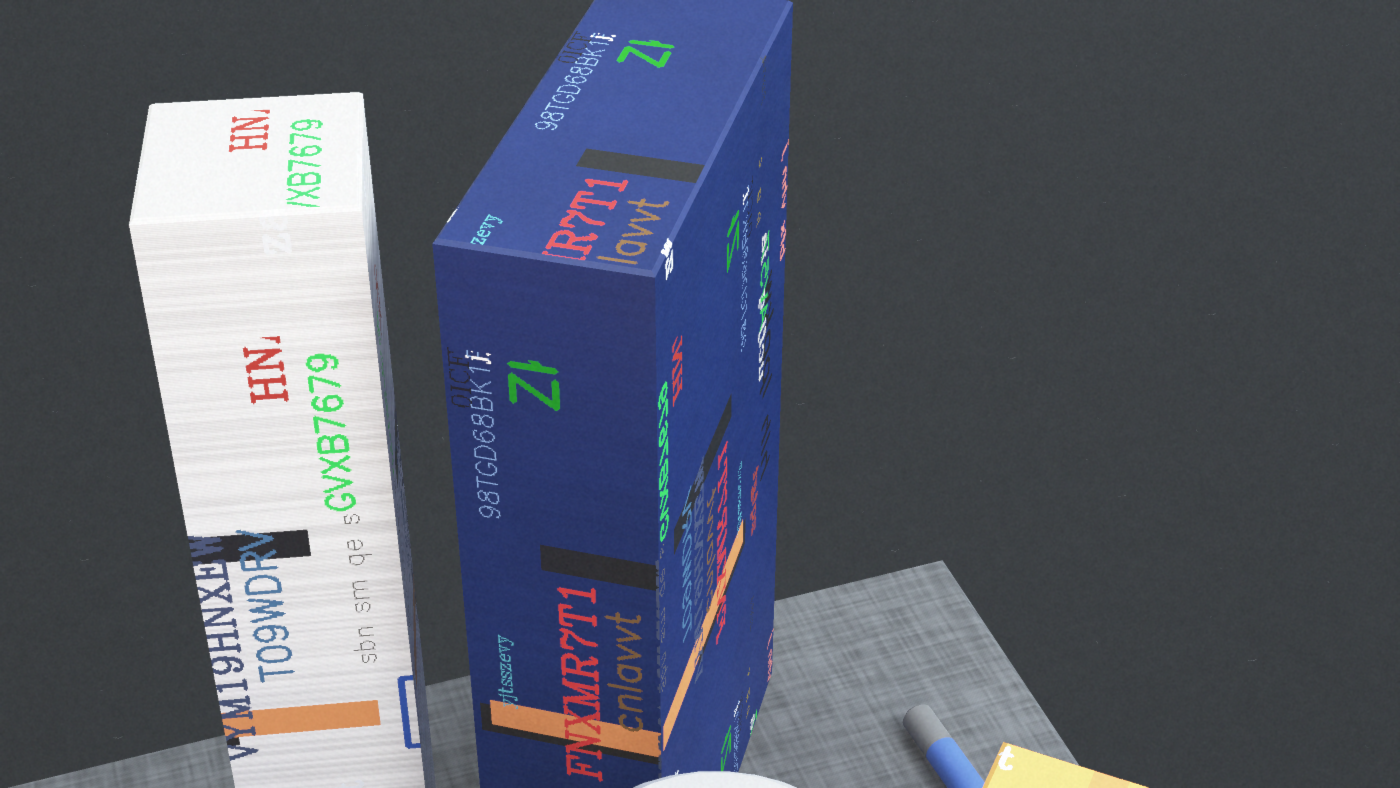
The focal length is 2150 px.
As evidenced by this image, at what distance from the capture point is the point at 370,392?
1.281 feet

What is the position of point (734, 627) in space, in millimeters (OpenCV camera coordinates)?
(8, 52, 481)

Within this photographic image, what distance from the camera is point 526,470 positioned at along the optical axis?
38.7 cm

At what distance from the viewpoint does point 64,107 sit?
2.604 metres

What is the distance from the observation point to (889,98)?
2.626 metres

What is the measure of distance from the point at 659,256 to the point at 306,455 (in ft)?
0.276

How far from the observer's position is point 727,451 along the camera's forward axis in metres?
0.440

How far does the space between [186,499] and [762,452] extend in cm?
13.6

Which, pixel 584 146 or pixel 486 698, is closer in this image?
pixel 584 146

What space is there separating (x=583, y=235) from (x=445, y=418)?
1.771 m

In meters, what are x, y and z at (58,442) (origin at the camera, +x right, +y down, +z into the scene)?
(-0.623, 0.047, 2.086)

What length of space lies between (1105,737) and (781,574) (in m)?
0.330

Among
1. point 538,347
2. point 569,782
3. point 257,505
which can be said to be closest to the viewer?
point 538,347

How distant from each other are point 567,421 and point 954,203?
209.3cm

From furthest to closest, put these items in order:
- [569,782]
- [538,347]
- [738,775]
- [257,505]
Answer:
1. [569,782]
2. [257,505]
3. [538,347]
4. [738,775]

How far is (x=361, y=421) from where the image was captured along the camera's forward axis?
1.293 ft

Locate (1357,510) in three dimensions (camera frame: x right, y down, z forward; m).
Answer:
(0.615, 0.109, 2.009)

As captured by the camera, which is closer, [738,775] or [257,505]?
[738,775]

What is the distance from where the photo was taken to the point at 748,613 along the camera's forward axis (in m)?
0.497

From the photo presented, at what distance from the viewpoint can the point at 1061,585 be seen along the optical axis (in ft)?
6.319

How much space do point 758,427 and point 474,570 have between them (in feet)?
0.293

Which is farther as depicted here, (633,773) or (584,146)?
(633,773)

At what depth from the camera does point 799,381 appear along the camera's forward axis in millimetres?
2167
